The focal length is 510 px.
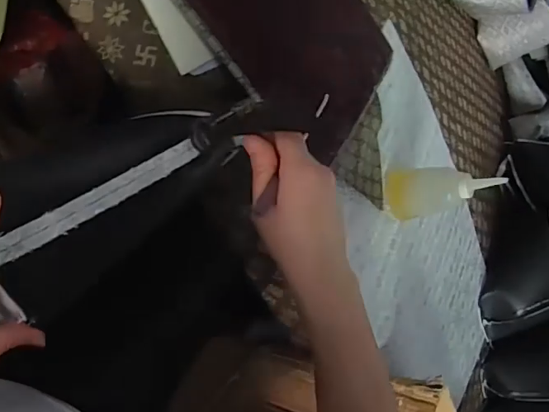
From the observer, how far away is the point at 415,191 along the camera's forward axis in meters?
0.682

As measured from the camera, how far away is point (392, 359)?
0.694m

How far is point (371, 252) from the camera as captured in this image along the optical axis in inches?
26.15

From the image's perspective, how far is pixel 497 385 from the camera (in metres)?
1.043

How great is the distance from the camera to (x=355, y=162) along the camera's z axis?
2.142 ft

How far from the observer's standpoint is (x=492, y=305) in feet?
3.407

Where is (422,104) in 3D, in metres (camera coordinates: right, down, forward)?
(0.274, -0.170, 0.869)

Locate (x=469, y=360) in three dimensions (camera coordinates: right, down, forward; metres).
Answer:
(0.438, 0.301, 0.989)

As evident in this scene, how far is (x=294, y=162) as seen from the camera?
36.4cm

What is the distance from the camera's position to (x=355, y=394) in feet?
1.246

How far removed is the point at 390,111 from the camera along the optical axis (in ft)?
2.517
